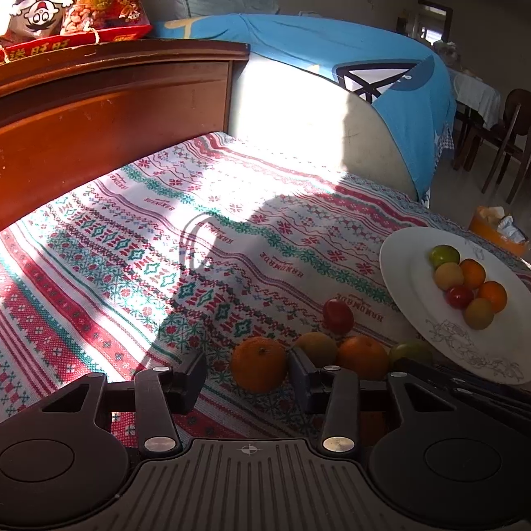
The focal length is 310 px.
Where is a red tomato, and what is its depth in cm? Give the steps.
Location: (338, 315)
Edge pixels: (336, 299), (340, 335)
Span in pixels = √((340 − 336)² + (335 − 299)²) = 36 px
Real span ≈ 2.5 cm
Depth = focal length × real span ÷ span in pixels = 310 × 2.5 ÷ 36 = 21.5 cm
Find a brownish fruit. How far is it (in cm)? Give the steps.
Location: (316, 348)
Edge pixels: (305, 333), (334, 362)
Span in pixels = √((334 − 305)² + (362 − 333)²) = 41 px
Real span ≈ 2.4 cm
Depth = focal length × real span ÷ span in pixels = 310 × 2.4 ÷ 41 = 18.1 cm
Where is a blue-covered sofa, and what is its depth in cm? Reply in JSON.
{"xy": [352, 82], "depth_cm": 32.2}
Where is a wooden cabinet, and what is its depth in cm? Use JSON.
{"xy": [78, 123], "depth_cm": 24.4}
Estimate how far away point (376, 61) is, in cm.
28.9
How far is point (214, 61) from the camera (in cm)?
34.6
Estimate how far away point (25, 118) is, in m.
0.191
